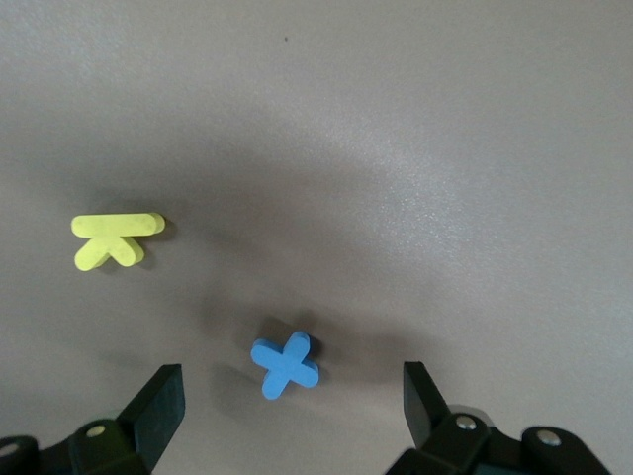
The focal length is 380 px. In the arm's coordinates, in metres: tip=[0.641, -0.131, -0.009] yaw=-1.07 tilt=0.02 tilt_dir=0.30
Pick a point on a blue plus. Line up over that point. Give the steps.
Blue plus: at (287, 363)
Going straight down, the gripper lands at: (293, 378)
Offset right in the image ≈ -0.002 m
Offset up in the image ≈ 0.010 m
Image right, in the arm's axes = (cos(yaw), sin(yaw)) = (cos(-1.07), sin(-1.07)) = (0.480, -0.877)
Image up, in the arm's axes = (-sin(yaw), cos(yaw)) = (0.877, 0.480)
Move = offset right · image right + offset up · image up = -0.002 · (0.480, -0.877) + 0.010 · (0.877, 0.480) = (0.008, 0.007) m
New position = tip + move = (0.641, -0.131) + (0.008, 0.007) = (0.649, -0.124) m
Distance to move = √(0.008² + 0.007²) = 0.011 m
Already lined up (within 0.02 m)? 0.011 < 0.02, so yes
